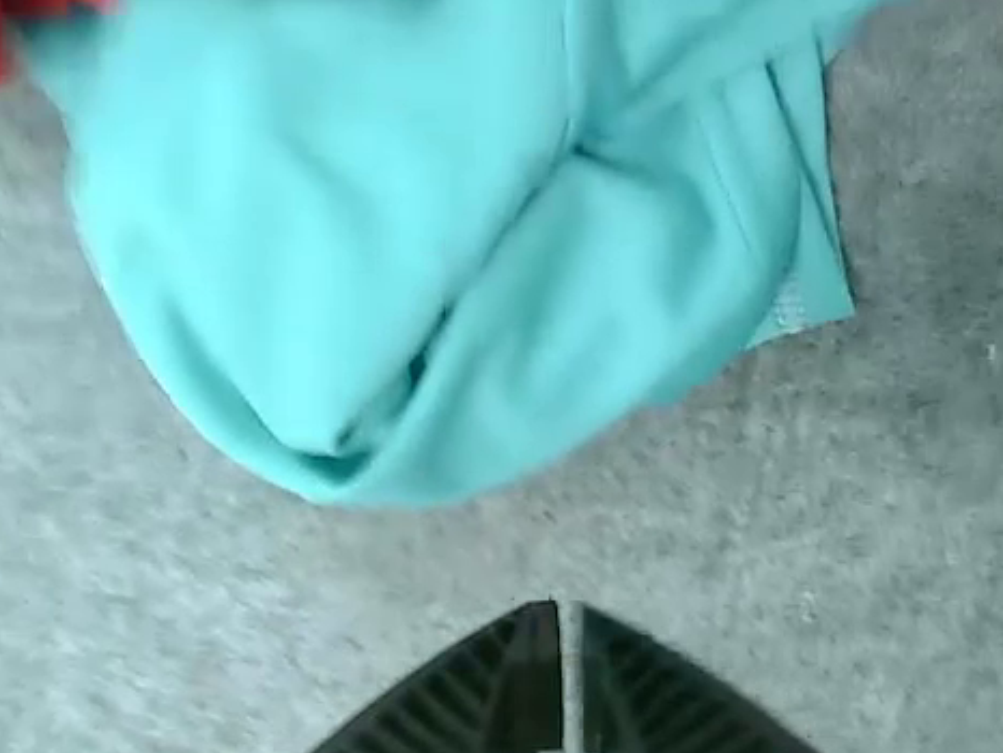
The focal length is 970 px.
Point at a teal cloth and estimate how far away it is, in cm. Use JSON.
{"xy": [433, 216], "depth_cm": 19.5}
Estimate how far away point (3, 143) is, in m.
0.262
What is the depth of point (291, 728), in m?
0.272
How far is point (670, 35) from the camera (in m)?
0.203
